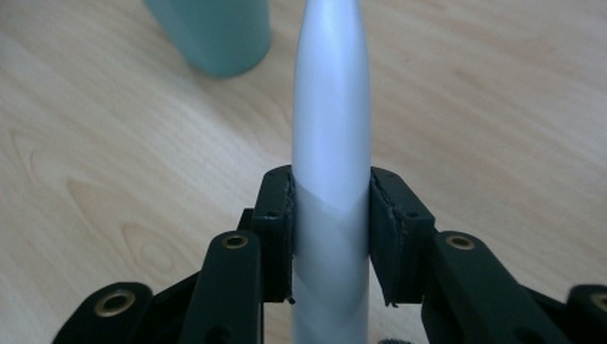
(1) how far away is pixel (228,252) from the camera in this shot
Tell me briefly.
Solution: Estimated at 6.6 cm.
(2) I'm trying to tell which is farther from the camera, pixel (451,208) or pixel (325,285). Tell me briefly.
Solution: Pixel (451,208) sits farther back.
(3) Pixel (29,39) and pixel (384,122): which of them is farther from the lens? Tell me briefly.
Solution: Pixel (29,39).
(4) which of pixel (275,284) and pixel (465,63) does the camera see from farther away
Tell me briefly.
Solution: The more distant is pixel (465,63).
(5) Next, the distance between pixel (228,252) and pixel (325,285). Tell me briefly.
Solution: The distance is about 3.6 cm.
